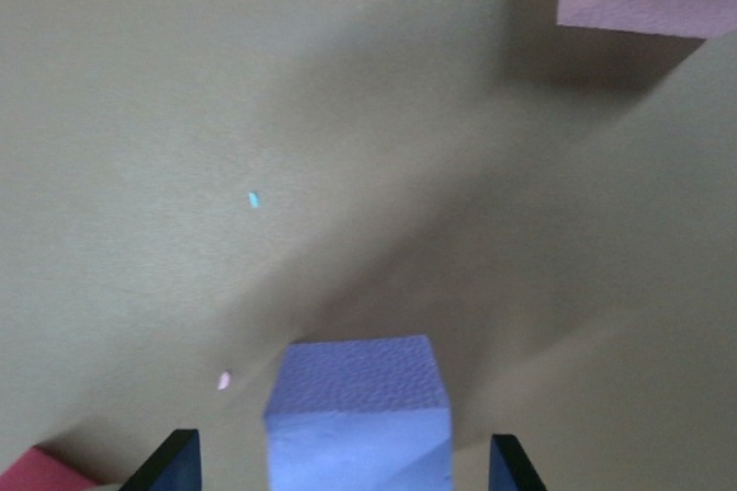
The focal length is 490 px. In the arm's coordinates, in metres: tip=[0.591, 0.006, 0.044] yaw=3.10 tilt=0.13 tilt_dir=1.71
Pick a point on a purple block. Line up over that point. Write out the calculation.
Purple block: at (361, 451)
Where the gripper would land: (345, 459)
Gap right in the image ≈ 0.006 m
Gap up in the image ≈ 0.010 m
Image right, in the arm's axes = (cos(yaw), sin(yaw)) = (cos(3.10), sin(3.10)) = (-0.999, 0.042)
Image up, in the arm's axes = (-sin(yaw), cos(yaw)) = (-0.042, -0.999)
Move = gap right × image right + gap up × image up = 0.006 × (-0.999, 0.042) + 0.010 × (-0.042, -0.999) = (-0.006, -0.010) m
New position = tip + move = (0.591, 0.006) + (-0.006, -0.010) = (0.585, -0.004) m
Distance to move = √((-0.006)² + (-0.010)²) = 0.012 m
Lined up to begin with (within 0.02 m)? 0.012 < 0.02, so yes
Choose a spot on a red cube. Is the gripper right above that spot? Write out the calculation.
Red cube: at (28, 489)
Where the gripper would land: (345, 459)
Gap right in the image ≈ -0.130 m
Gap up in the image ≈ -0.029 m
Image right, in the arm's axes = (cos(yaw), sin(yaw)) = (cos(3.10), sin(3.10)) = (-0.999, 0.042)
Image up, in the arm's axes = (-sin(yaw), cos(yaw)) = (-0.042, -0.999)
Move = gap right × image right + gap up × image up = -0.130 × (-0.999, 0.042) + (-0.029) × (-0.042, -0.999) = (0.131, 0.024) m
New position = tip + move = (0.591, 0.006) + (0.131, 0.024) = (0.722, 0.030) m
Distance to move = √(0.131² + 0.024²) = 0.133 m
Lined up (within 0.02 m)? 0.133 ≥ 0.02, so no
